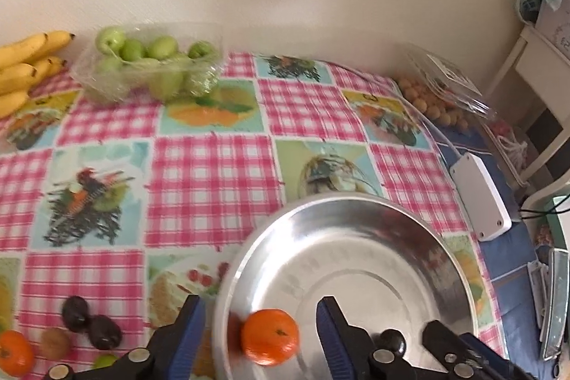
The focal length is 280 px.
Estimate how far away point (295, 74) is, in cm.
37.1
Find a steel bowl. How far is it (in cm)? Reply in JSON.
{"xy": [344, 203], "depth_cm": 23.4}
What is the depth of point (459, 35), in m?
0.341
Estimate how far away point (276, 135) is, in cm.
29.7
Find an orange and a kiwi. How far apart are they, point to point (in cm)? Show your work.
Orange: at (269, 335), depth ≈ 17.2 cm
Kiwi: at (54, 342), depth ≈ 15.3 cm
Offset across the image ≈ 15.7 cm
Depth offset = 17.2 - 15.3 = 1.9 cm
Distance = √(offset across the image² + depth offset²) = √(15.7² + 1.9²) = 15.8 cm
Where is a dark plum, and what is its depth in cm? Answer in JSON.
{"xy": [390, 338], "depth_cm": 19.4}
